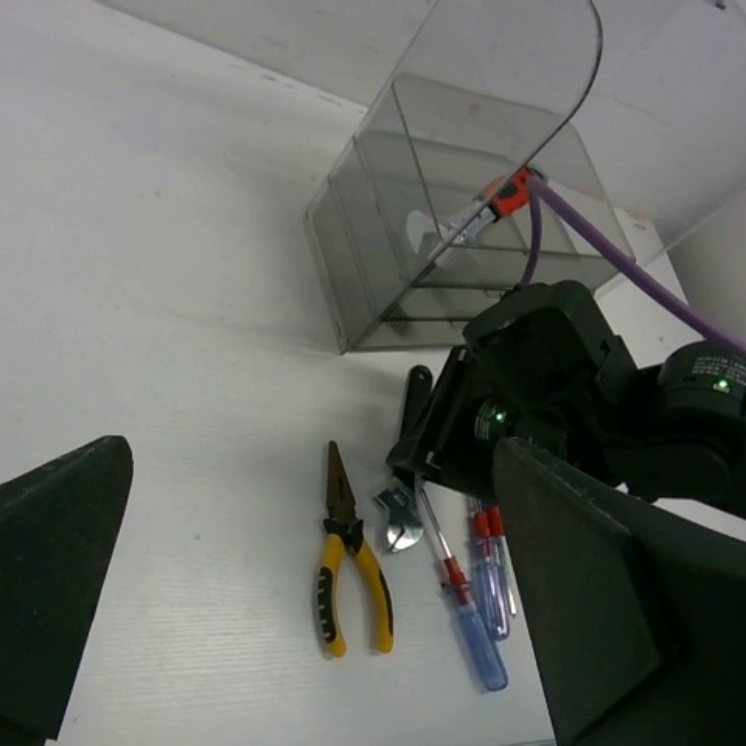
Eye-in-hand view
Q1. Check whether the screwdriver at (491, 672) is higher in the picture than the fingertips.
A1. no

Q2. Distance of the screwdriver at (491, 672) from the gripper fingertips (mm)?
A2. about 392 mm

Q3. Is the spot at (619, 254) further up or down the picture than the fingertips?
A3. up

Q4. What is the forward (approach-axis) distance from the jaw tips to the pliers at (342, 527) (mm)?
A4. about 123 mm

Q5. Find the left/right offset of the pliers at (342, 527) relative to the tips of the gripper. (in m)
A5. right: 0.01 m

